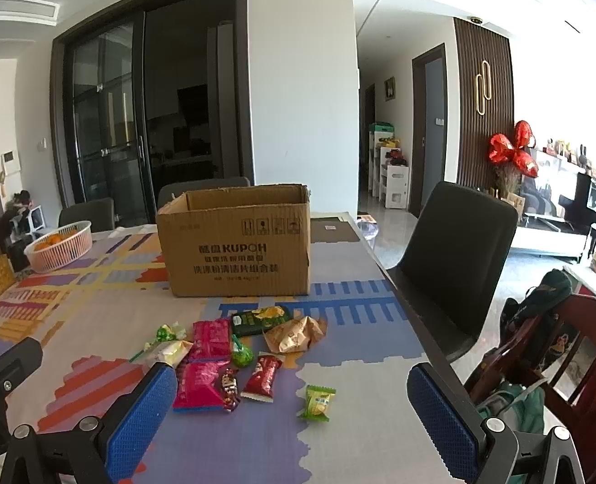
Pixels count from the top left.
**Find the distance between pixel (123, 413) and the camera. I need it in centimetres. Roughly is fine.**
Approximately 6 cm.

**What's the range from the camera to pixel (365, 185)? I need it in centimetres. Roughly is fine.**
Approximately 452 cm.

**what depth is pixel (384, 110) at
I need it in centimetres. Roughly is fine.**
Approximately 407 cm.

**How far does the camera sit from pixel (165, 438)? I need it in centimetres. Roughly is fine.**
Approximately 20 cm.

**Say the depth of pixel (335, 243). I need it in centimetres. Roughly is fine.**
Approximately 64 cm.

